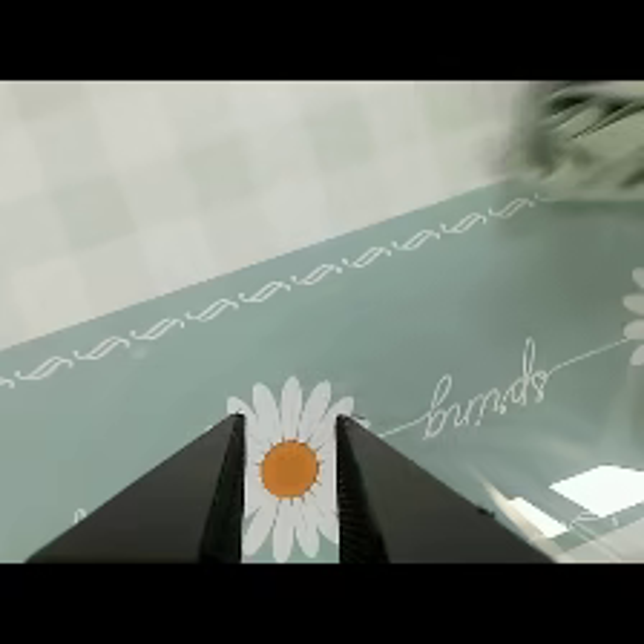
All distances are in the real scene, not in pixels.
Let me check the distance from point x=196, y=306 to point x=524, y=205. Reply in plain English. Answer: Around 22.6 cm.
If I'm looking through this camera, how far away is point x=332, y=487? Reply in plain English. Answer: It's roughly 44.9 cm from the lens.
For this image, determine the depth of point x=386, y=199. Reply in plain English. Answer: About 43.6 cm.
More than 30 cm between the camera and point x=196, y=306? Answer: Yes.
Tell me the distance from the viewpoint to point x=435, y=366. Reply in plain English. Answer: The depth is 45.7 cm.
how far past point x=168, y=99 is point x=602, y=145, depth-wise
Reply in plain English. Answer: Looks like 6.8 cm.
